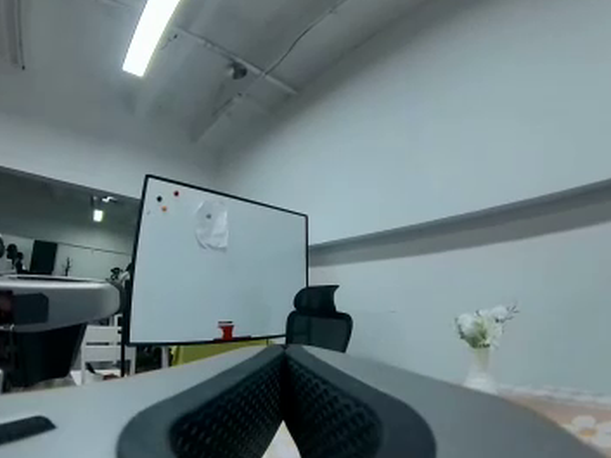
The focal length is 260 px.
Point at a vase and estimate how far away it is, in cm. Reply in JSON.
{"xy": [476, 379], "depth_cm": 54.1}
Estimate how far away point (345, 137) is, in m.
1.92
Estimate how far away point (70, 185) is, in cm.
243.3
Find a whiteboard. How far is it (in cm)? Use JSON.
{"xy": [215, 258], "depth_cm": 149.6}
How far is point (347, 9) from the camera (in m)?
1.59
